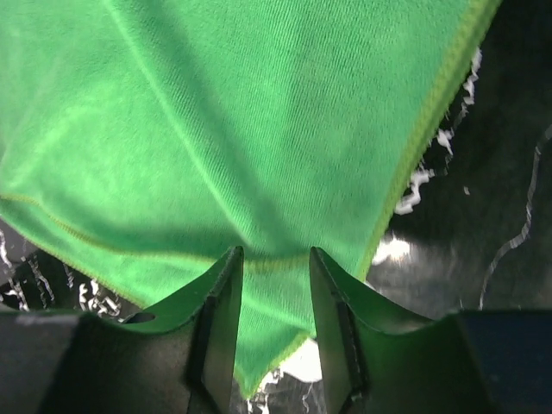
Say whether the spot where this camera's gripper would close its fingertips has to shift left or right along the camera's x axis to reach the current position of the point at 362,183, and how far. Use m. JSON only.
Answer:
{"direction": "right", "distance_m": 0.041}

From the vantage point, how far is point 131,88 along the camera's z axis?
190mm

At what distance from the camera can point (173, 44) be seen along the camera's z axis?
158 millimetres

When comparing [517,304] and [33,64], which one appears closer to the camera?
[517,304]

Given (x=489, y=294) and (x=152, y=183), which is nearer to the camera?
(x=489, y=294)

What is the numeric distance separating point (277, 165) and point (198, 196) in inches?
2.27

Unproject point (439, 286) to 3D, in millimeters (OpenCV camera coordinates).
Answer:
(76, 36, 159)

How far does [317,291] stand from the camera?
109 millimetres

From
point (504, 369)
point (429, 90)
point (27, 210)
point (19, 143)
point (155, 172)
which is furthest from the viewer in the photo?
point (27, 210)

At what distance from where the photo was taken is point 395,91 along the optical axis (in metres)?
0.138

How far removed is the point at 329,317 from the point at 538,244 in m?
0.105

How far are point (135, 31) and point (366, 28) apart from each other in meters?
0.106

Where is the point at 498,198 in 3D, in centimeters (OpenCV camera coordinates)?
(8.8, -0.5, 13.5)

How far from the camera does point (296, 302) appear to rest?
0.603ft

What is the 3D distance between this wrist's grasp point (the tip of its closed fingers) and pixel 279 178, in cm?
4.1

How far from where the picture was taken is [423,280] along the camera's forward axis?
161 millimetres

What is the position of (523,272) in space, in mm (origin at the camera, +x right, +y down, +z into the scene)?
(103, 26, 141)

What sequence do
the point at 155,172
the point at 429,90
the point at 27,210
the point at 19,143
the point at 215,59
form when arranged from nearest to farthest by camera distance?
the point at 429,90, the point at 215,59, the point at 155,172, the point at 19,143, the point at 27,210

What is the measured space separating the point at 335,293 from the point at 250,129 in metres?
0.100

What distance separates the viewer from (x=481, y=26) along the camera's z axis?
118mm

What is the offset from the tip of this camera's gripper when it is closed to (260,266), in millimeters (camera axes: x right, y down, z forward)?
(-9, 11, 34)

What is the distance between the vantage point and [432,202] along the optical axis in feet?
0.479

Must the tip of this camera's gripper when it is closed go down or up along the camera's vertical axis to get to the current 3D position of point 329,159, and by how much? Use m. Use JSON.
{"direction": "up", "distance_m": 0.043}

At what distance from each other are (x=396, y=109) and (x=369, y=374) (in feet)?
0.373

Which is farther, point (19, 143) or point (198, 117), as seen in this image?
point (19, 143)

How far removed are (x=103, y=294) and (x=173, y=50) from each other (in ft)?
0.696

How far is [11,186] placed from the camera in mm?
260
